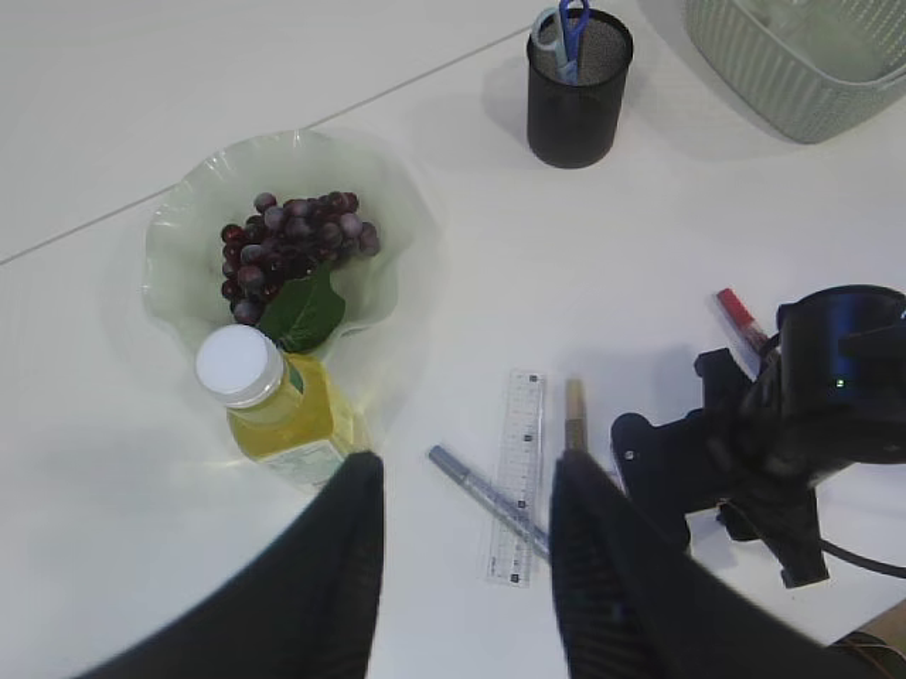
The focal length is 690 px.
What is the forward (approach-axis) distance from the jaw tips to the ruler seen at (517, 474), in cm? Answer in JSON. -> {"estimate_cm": 33.8}
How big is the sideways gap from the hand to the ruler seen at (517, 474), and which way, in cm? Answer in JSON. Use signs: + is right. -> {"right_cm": 4.2}
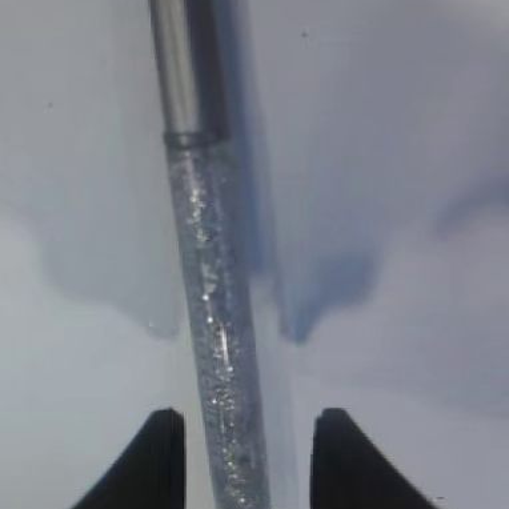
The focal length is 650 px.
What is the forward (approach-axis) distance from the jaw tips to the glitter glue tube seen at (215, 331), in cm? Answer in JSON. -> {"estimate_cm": 2.8}
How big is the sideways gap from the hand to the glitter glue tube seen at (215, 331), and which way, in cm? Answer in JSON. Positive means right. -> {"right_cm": -0.7}
